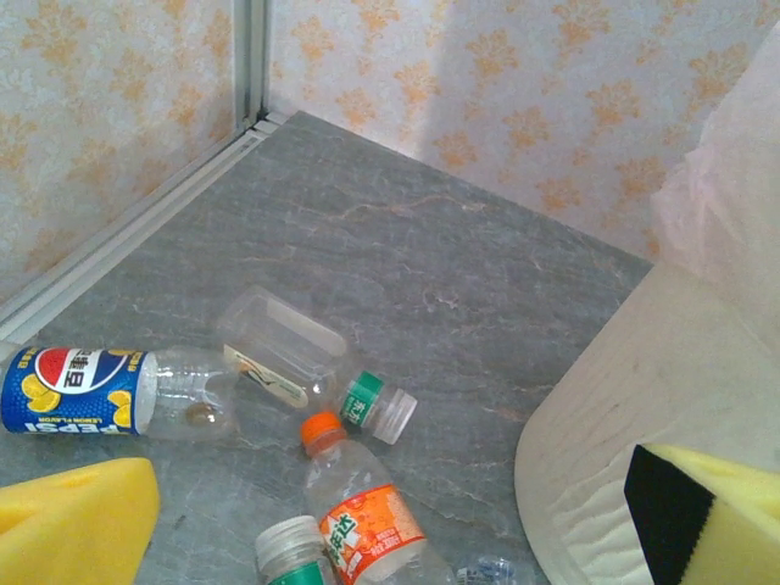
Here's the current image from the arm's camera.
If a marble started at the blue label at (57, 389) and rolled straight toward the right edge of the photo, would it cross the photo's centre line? Yes.
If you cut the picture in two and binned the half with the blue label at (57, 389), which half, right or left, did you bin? Left.
